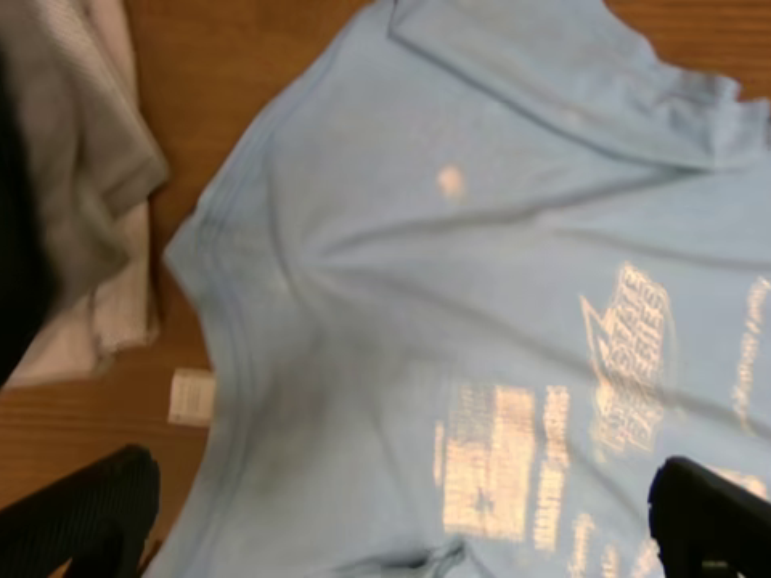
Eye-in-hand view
Query: Which border of the frame, left or right, lies nearest the T-shirt seen at (546, 273)?
Result: right
Query: Of two statements, 'the T-shirt seen at (546, 273) is left of the centre' and 'the T-shirt seen at (546, 273) is right of the centre', which is true, the second or the first?
Result: the second
